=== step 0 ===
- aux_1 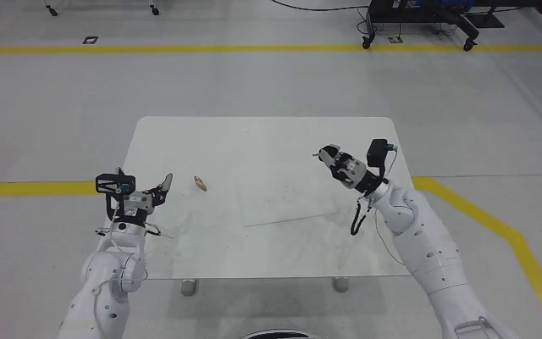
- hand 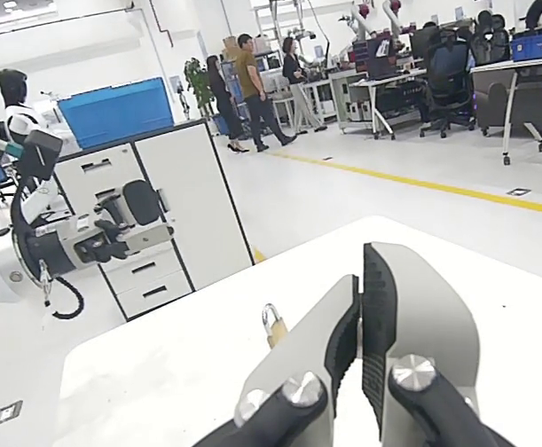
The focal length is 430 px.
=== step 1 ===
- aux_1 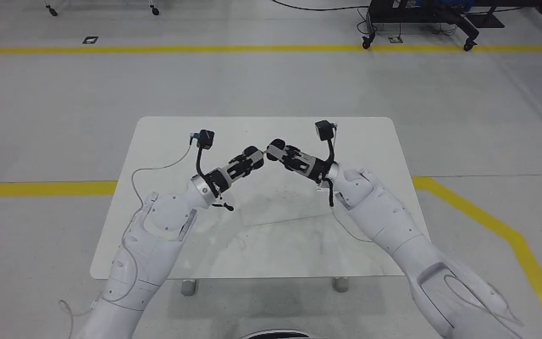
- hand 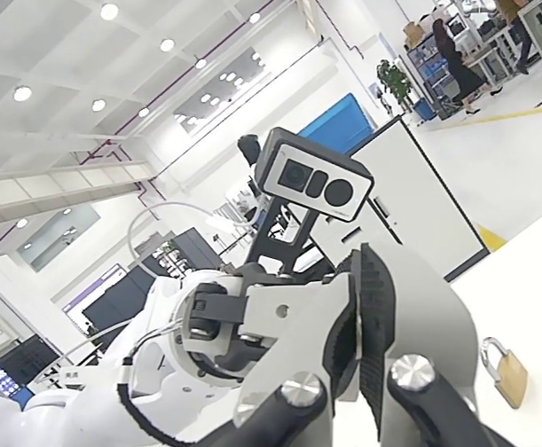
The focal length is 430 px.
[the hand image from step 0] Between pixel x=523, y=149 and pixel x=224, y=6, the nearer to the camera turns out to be pixel x=523, y=149.
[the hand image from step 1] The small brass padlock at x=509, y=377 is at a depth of 0.35 m.
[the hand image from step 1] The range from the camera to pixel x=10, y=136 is 5.59 m.
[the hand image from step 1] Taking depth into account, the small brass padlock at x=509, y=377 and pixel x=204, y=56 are 7.13 m apart.
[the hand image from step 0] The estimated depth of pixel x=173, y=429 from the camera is 0.46 m.
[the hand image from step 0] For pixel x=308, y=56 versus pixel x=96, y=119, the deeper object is pixel x=308, y=56.
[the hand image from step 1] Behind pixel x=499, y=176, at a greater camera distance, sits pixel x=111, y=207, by 3.23 m.
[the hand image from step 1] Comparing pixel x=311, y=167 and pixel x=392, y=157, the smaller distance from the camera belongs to pixel x=311, y=167.
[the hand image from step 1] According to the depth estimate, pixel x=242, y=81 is 6.77 m from the camera.
